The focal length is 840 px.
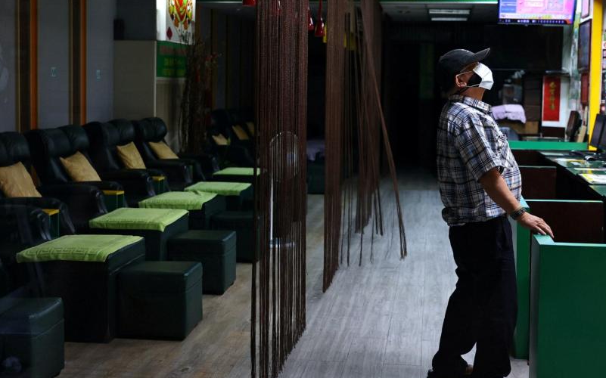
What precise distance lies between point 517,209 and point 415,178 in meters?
9.70

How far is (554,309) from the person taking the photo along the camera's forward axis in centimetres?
267

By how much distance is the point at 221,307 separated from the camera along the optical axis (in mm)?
4841

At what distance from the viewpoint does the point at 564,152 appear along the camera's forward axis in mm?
7417

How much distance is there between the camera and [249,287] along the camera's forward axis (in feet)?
17.5

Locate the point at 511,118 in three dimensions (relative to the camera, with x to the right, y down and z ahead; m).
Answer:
(2.70, -0.92, 10.83)

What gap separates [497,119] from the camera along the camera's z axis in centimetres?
1088

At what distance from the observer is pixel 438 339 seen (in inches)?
166

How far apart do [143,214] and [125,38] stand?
11.4 feet

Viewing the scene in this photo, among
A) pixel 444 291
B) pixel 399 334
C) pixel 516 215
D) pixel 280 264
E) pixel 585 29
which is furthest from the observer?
pixel 585 29

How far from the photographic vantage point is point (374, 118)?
24.3 ft

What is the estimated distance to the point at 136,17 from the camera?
816 cm

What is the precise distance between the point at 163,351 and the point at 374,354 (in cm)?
100

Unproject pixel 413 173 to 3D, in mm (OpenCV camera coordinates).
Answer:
(1763, -248, 13408)

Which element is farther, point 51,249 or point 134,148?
point 134,148

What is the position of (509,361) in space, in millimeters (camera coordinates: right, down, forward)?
(814, 682, 3304)

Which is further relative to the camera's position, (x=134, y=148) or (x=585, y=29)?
(x=585, y=29)

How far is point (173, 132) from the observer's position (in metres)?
9.11

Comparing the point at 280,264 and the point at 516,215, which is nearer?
the point at 516,215

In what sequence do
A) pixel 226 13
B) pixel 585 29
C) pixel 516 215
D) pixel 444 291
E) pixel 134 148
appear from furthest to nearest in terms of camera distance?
1. pixel 226 13
2. pixel 585 29
3. pixel 134 148
4. pixel 444 291
5. pixel 516 215

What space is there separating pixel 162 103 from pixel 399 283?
4.14 m

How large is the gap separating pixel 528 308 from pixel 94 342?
2050 millimetres

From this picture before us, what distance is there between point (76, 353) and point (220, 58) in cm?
828
